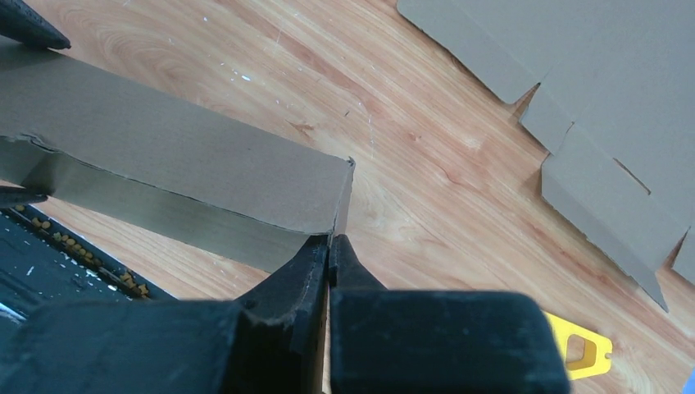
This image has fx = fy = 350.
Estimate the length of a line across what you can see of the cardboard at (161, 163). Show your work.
Actual size ~ 5.8 cm
Edges: (140, 226), (183, 101)
Apparent size = sqrt((183 - 140)**2 + (226 - 101)**2) = 132 px
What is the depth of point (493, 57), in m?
0.37
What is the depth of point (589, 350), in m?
0.37
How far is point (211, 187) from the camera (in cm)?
13.6
